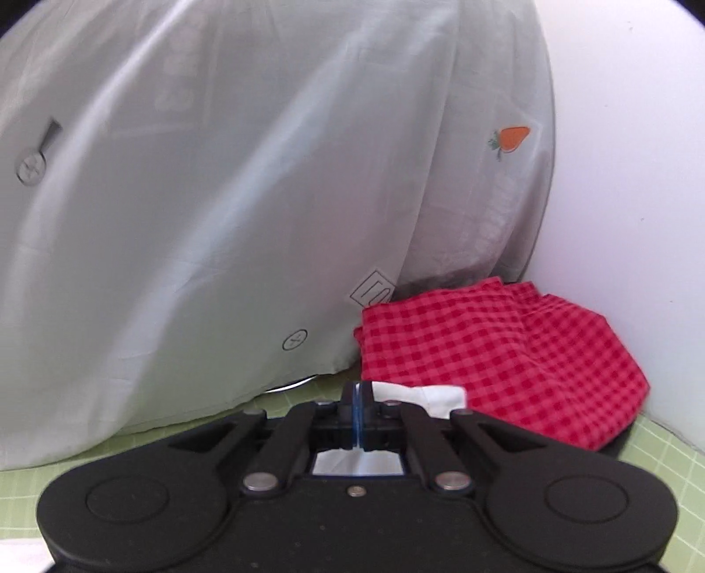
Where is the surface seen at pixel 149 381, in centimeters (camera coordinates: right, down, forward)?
(-19.6, 7.0, 25.2)

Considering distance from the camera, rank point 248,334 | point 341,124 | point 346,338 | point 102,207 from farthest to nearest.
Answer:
point 346,338 > point 248,334 > point 341,124 > point 102,207

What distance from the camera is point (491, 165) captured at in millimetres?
331

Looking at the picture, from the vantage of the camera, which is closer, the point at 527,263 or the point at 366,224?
the point at 366,224

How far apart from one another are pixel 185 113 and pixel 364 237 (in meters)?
0.190

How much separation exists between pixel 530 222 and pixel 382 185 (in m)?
0.234

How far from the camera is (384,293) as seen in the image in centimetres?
34.4

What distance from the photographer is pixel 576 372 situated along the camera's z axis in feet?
0.824

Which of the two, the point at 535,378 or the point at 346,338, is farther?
the point at 346,338

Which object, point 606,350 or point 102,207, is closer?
point 102,207

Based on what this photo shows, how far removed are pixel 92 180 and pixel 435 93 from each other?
0.299 metres

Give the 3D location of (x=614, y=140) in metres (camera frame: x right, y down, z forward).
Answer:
(0.291, -0.188, 0.252)

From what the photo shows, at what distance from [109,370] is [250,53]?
0.941ft

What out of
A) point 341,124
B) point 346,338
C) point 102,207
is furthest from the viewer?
point 346,338

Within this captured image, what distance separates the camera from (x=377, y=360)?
0.923 ft

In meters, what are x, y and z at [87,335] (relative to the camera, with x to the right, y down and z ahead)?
(-0.230, 0.025, 0.204)

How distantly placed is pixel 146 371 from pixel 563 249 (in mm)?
483

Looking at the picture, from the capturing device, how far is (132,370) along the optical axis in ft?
0.784

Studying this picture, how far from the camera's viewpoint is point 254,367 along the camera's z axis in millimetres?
314

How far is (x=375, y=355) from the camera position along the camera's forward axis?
0.936 feet

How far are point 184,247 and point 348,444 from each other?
7.96 inches

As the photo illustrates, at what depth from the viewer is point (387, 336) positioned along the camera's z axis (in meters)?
0.292

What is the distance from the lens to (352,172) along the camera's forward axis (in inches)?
10.19
